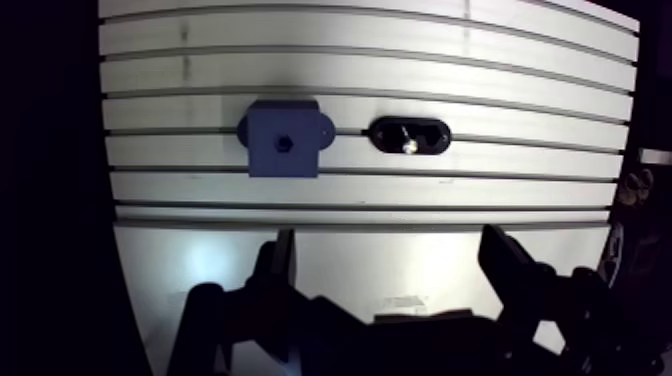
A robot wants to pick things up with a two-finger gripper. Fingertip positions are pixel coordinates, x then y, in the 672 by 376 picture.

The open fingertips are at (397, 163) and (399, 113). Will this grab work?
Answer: Yes

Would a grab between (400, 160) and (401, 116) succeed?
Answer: Yes

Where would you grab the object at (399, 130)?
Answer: [[410, 165], [420, 111]]

